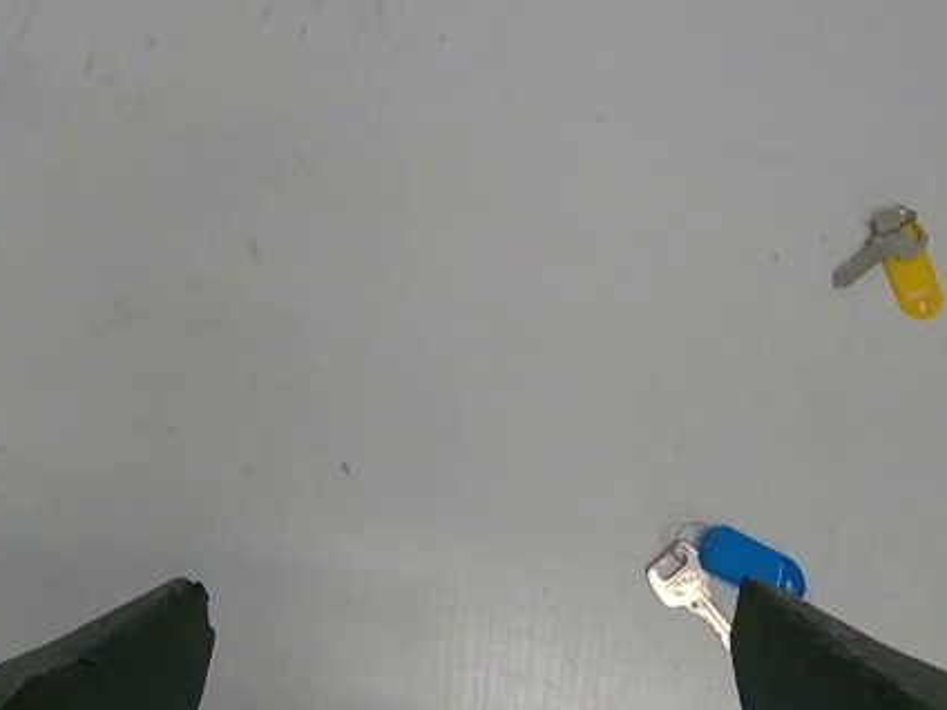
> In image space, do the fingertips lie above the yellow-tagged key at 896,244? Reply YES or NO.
NO
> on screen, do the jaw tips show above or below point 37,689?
above
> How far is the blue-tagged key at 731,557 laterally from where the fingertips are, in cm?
right by 10.1cm
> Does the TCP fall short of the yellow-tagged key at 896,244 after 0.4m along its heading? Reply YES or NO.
NO
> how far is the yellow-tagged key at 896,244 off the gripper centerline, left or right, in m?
right by 0.187m
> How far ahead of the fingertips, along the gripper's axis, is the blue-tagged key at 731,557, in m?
about 0.122m
